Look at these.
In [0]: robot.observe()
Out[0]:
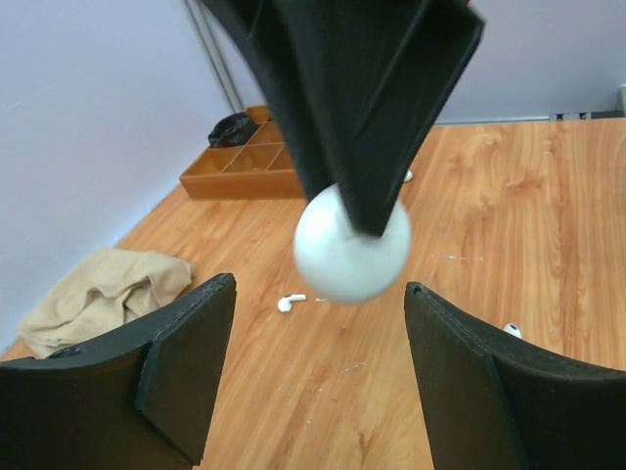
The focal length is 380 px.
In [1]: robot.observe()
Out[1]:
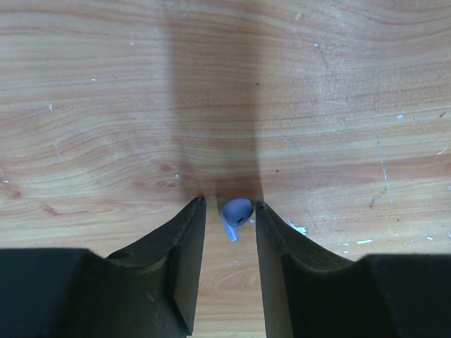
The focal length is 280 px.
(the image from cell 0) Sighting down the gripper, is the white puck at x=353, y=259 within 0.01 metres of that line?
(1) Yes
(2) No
(2) No
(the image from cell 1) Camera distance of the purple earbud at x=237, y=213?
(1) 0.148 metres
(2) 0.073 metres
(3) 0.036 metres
(1) 0.148 metres
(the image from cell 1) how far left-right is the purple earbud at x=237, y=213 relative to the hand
right 0.005 metres
